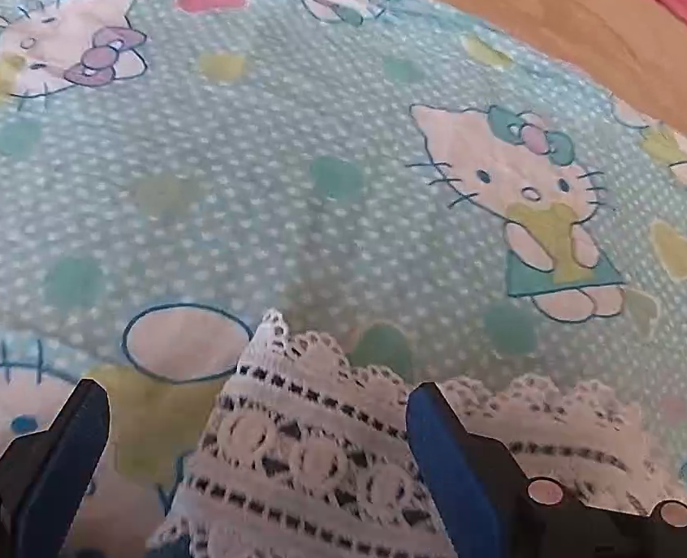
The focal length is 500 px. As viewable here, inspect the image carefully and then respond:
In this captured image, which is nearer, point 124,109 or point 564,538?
point 564,538

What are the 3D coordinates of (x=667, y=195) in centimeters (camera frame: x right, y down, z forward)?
(18.3, -4.3, 23.3)

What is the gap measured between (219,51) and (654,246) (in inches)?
8.90

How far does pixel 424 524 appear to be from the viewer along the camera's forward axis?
116 millimetres

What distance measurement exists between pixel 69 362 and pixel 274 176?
94 millimetres

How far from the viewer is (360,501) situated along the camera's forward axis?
4.56 inches

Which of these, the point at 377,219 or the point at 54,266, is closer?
the point at 54,266

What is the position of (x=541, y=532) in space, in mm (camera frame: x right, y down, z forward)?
(33, 40, 69)

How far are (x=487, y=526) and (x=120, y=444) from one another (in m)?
0.095

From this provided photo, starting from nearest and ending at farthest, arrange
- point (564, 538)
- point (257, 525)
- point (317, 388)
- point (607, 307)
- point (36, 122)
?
point (564, 538) → point (257, 525) → point (317, 388) → point (36, 122) → point (607, 307)

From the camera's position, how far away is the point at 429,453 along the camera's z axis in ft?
0.341

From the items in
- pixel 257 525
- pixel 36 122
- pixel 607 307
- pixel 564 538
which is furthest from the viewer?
pixel 607 307

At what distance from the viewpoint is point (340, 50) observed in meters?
0.215

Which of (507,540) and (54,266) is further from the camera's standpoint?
(54,266)

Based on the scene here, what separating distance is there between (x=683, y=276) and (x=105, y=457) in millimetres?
260

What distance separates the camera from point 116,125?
6.57 inches

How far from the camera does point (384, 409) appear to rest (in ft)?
0.436

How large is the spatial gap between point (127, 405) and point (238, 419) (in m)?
0.034

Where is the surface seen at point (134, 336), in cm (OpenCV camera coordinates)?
(-6.0, 1.7, 13.4)

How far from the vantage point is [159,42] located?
0.192 m

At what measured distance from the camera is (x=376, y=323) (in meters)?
0.157

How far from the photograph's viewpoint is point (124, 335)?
133 millimetres

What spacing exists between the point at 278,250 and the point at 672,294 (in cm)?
18.9
